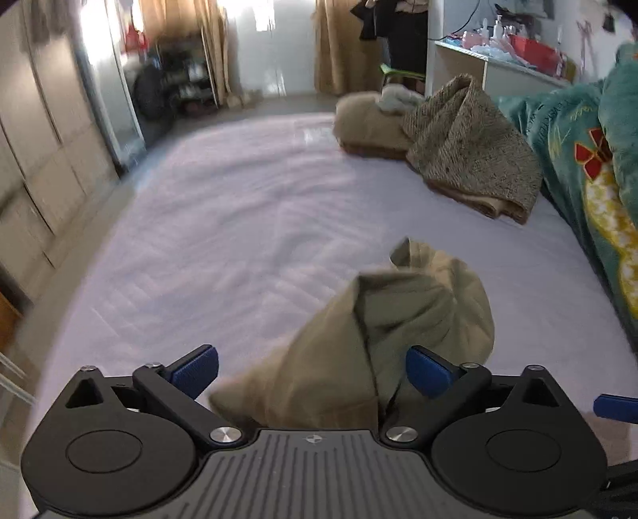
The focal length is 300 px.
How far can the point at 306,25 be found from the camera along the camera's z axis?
1972 millimetres

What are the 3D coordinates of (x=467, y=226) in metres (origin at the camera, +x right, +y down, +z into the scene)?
(0.204, -0.066, 0.368)

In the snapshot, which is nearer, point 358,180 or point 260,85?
point 358,180

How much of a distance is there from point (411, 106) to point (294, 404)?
465 mm

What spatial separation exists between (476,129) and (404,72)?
64.60 inches

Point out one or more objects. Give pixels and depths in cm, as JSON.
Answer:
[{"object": "brown knit garment", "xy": [471, 148], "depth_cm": 36.4}, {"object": "cloth", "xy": [379, 327], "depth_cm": 16.1}]

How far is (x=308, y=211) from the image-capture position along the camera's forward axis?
393mm

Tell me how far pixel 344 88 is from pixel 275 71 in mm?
681

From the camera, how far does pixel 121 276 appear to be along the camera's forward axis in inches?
13.54

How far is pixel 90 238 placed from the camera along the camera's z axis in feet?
4.205

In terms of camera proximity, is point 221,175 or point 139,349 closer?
point 139,349

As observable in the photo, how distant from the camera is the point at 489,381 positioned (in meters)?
0.081

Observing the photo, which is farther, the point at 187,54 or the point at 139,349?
the point at 187,54

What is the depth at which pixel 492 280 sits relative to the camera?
0.306 meters

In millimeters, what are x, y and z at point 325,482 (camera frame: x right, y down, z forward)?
(2, 39, 47)

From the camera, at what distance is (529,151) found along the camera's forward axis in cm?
37.6

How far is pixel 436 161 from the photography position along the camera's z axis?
0.388m

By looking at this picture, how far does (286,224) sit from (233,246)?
7.2cm
